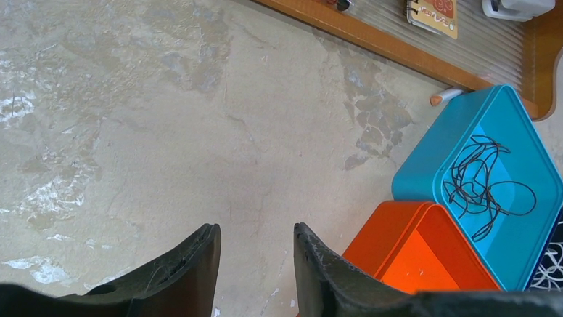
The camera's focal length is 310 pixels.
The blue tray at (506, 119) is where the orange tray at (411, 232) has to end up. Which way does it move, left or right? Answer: Right
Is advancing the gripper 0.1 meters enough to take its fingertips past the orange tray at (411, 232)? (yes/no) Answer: Yes
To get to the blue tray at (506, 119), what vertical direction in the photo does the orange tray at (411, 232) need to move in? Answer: Up
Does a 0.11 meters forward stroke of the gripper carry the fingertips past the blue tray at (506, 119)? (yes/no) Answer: No
